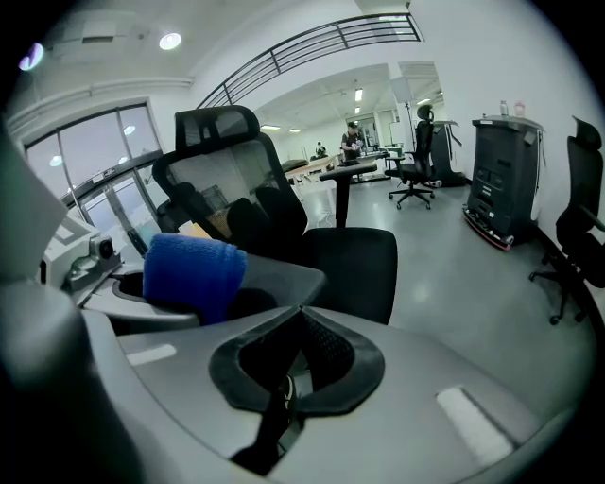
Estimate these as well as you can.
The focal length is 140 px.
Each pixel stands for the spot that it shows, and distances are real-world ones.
Quick check: how far is the spot at 383,277 from the spot at 368,317? Round it. Answer: Around 15 cm
What's the straight distance from the spot at 242,112 over to the spot at 238,278? Round it. Answer: Around 65 cm
Estimate how far from the lens the spot at 242,112 is. Round it. Answer: Around 44 cm
From where this photo was taken, how far away is the spot at 373,292? Round it. Answer: Around 40 cm
Find the distance between the spot at 238,278 and the camera. Round it. Answer: Around 11 cm
Which one is deeper in the image, the spot at 351,198 or the spot at 383,277? Answer: The spot at 351,198
Are the camera and the spot at 368,317 more than 80 cm apart? Yes or no? Answer: No
So how far away from us is the spot at 417,265 in this picture? Round it. Answer: Around 95 cm
